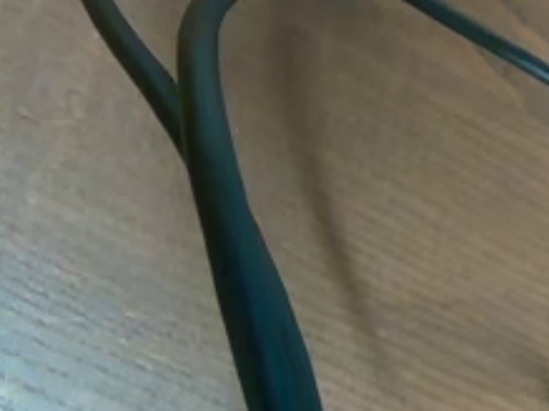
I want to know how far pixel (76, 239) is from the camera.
0.228 m

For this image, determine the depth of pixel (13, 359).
0.225 m

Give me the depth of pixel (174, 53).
0.226 m

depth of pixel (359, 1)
0.244 m

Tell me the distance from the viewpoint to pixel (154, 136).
0.232 m

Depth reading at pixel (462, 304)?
0.253 m

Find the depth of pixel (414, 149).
0.248 m

